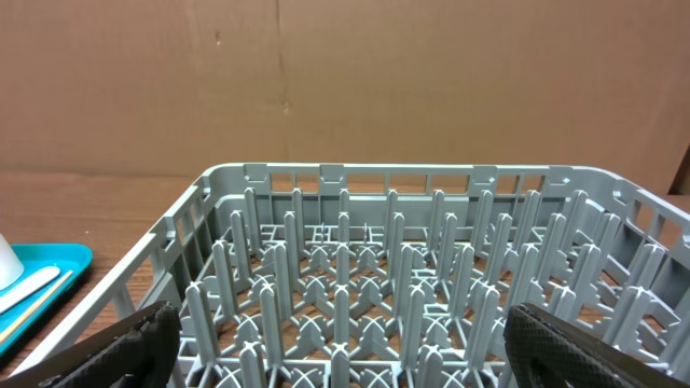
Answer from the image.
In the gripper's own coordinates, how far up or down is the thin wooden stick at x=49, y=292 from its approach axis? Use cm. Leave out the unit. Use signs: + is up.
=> -17.1
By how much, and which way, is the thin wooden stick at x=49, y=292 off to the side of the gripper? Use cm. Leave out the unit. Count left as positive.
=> +30.3
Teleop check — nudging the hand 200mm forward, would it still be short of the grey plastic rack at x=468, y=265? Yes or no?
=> no
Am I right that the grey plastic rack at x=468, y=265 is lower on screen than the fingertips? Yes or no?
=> no
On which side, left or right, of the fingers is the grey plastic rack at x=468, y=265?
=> right
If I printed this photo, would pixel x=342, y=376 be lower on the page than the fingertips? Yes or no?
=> yes
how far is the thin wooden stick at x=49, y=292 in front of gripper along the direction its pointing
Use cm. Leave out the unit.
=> 20.8
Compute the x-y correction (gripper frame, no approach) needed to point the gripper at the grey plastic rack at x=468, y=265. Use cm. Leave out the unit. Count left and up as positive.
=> [-10.4, -10.5]
